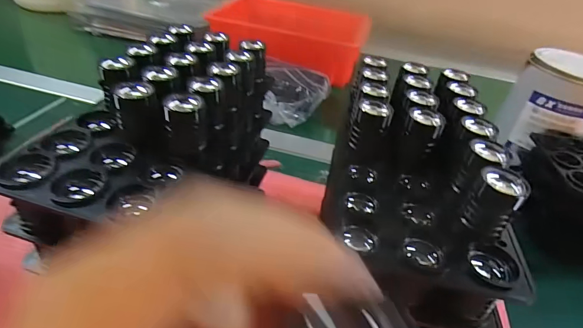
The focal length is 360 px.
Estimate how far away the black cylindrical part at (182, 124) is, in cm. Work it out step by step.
Edge pixels: (182, 93), (188, 157)
Real size ≈ 3.7 cm
Size in the image = √((188 − 182)² + (157 − 93)²) = 64 px
Depth = focal length × real size / size in the image = 360 × 3.7 / 64 = 20.8 cm
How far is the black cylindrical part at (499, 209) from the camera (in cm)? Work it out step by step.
Edge pixels: (517, 174), (475, 241)
Real size ≈ 4.0 cm
Size in the image = √((517 − 475)² + (241 − 174)²) = 79 px
Depth = focal length × real size / size in the image = 360 × 4.0 / 79 = 18.2 cm
